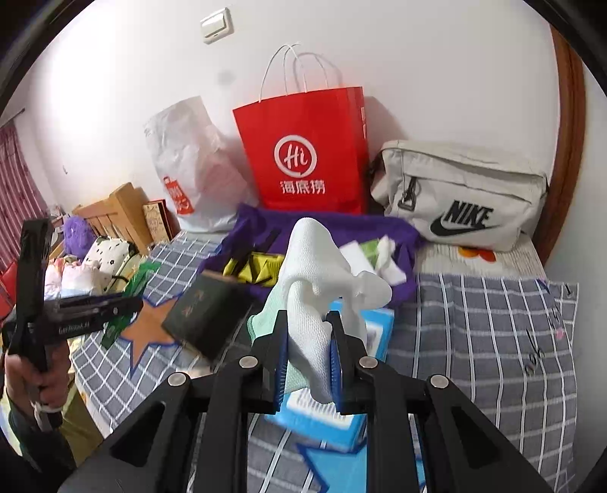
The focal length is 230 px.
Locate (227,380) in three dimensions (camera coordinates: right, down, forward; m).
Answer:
(-0.026, 0.038, 0.063)

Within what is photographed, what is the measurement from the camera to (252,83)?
16.66 inches

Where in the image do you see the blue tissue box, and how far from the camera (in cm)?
(343, 431), 16.4 cm

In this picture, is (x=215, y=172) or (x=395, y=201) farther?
(x=215, y=172)

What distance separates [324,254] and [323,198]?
1.122 ft

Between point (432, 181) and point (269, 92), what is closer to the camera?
point (432, 181)

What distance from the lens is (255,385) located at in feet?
0.22

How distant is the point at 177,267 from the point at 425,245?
52.3cm

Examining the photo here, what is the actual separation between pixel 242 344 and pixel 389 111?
504mm

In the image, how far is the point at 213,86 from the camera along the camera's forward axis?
0.44 m

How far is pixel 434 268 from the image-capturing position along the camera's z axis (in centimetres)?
35.3

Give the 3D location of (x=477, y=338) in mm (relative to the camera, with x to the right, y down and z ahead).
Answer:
(232, 111, 244)

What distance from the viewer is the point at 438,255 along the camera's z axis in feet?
1.23

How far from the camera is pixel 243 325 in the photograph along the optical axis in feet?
1.11

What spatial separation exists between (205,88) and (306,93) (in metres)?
0.35

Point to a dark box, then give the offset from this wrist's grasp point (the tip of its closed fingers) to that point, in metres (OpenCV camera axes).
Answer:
(204, 311), offset (-0.142, 0.036, 0.160)

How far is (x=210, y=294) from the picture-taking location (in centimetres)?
31.1

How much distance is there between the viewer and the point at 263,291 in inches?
13.36

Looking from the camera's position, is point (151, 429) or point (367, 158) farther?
point (367, 158)
